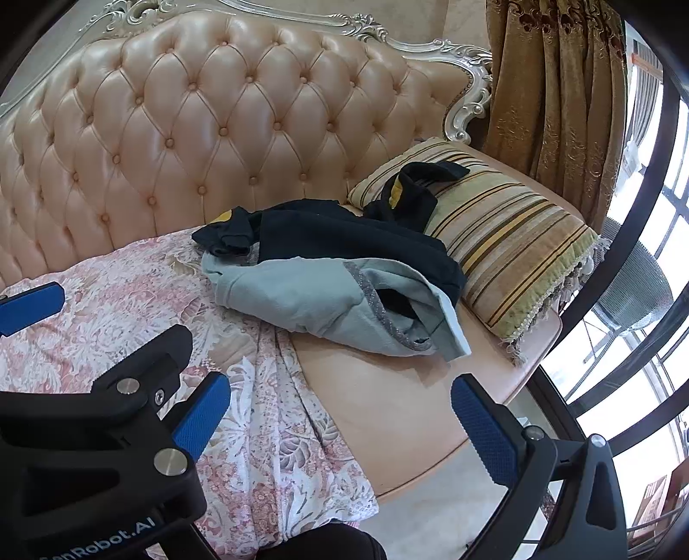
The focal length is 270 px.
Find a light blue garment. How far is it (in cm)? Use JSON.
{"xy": [326, 298], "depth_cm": 33.2}
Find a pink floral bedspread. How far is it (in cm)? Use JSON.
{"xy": [278, 471], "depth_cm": 22.8}
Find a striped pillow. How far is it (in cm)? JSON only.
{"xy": [520, 250], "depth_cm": 38.8}
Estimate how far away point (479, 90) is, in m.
0.638
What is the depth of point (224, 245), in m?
0.466
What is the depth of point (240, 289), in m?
0.336
